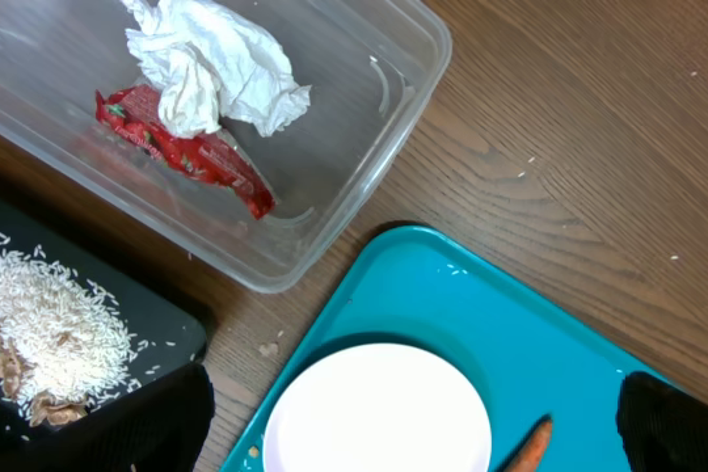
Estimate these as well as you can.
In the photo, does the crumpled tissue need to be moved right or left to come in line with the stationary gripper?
right
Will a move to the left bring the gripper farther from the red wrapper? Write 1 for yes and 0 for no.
0
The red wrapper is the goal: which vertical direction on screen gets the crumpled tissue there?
down
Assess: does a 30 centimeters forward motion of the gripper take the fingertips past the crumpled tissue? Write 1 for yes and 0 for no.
1
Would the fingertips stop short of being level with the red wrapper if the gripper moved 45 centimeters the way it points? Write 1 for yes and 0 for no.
0
